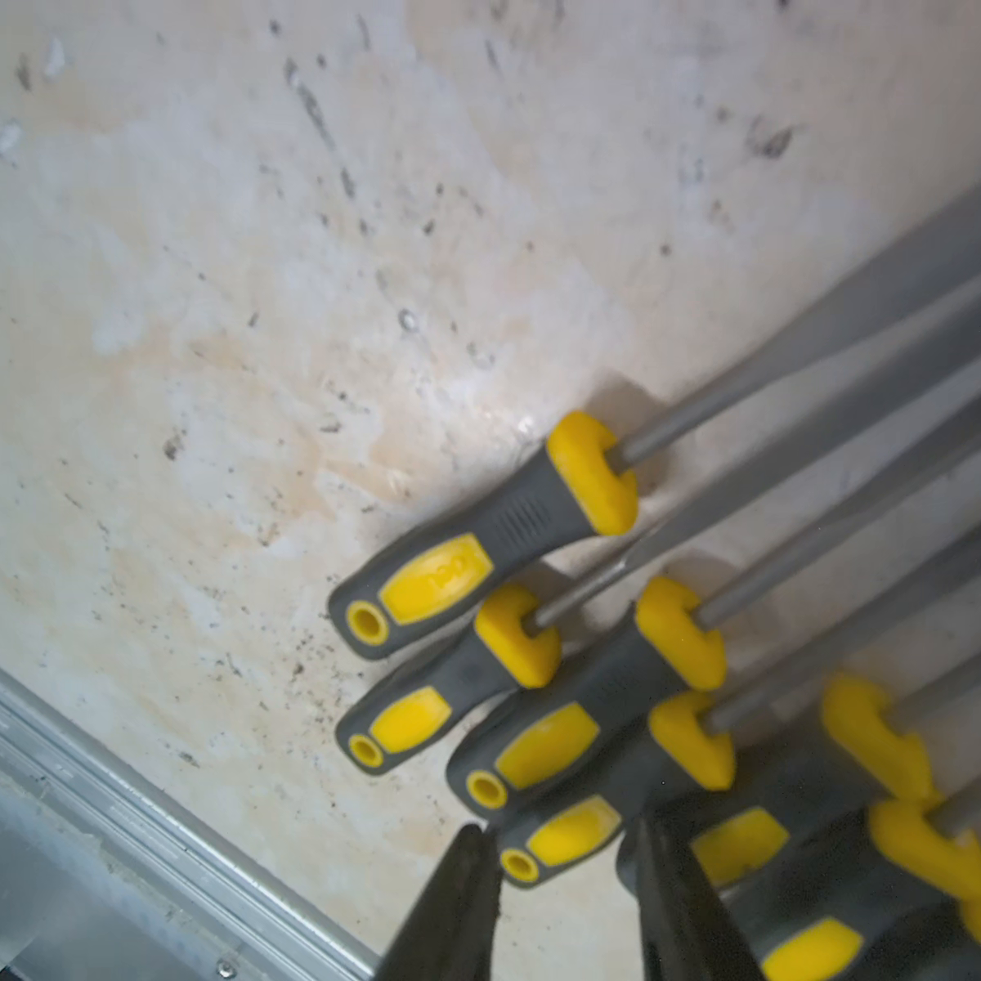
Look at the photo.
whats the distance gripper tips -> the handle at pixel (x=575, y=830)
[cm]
~0.9 cm
